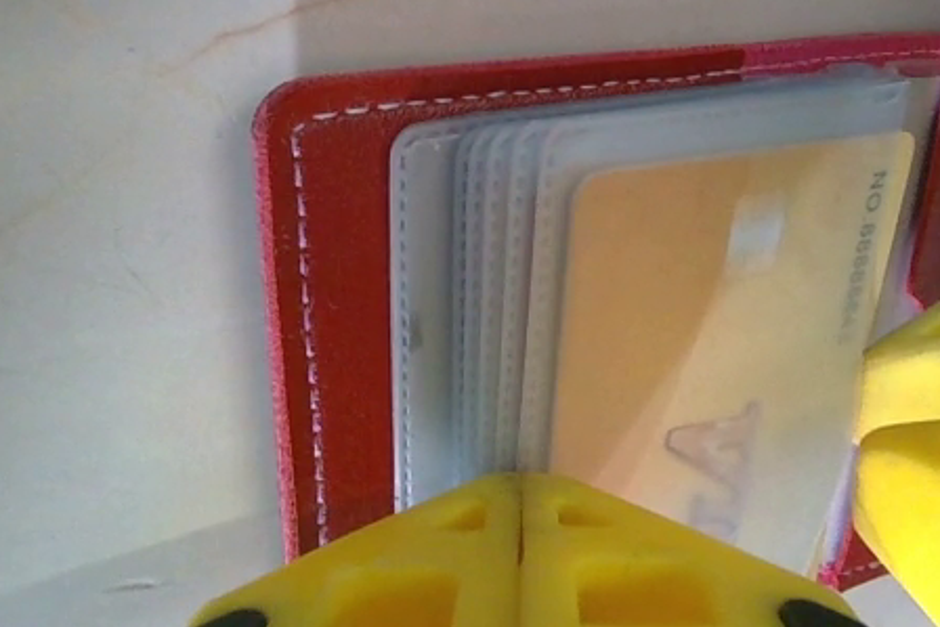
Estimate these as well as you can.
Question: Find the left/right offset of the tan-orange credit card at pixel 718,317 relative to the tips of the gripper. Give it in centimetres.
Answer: right by 2.3

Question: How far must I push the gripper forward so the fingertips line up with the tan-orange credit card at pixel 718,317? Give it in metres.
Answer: 0.013

